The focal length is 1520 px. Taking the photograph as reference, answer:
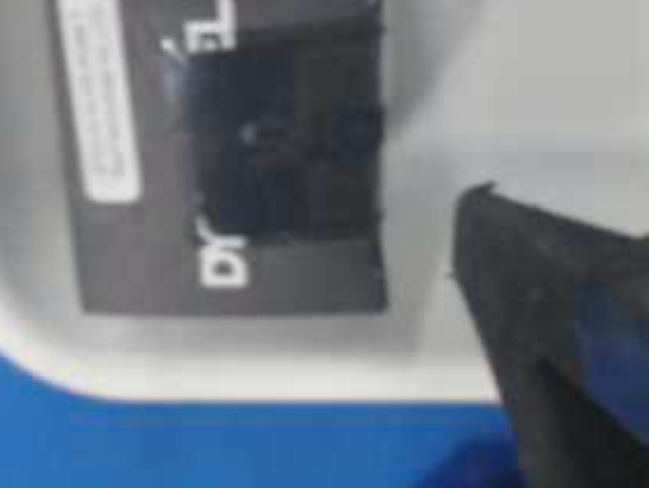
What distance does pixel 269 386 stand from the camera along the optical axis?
25.3 centimetres

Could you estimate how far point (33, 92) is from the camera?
0.252 m

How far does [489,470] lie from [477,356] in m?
0.064

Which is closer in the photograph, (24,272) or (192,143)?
(192,143)

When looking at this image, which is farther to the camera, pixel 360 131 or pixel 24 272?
pixel 24 272

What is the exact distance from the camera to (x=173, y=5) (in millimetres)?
205

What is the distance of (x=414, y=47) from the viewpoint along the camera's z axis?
265 millimetres

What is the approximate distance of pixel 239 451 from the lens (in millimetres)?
308

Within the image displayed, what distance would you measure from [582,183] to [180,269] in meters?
0.087

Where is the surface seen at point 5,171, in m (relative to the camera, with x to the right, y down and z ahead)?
(-0.052, -0.012, 0.244)

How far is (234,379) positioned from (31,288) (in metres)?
0.037

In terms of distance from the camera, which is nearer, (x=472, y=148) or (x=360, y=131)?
(x=360, y=131)

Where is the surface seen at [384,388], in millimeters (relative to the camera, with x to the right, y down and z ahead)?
(10, 24, 253)

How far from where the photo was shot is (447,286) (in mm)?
261

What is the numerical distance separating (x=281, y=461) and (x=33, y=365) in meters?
0.074

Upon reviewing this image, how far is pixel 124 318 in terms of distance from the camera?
0.252 metres

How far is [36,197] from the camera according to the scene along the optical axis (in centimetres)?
25.3

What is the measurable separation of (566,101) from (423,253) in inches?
1.44

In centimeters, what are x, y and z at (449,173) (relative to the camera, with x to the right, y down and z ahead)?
(2.2, -1.3, 27.5)

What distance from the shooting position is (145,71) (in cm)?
20.9

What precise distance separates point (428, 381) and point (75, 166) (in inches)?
2.83
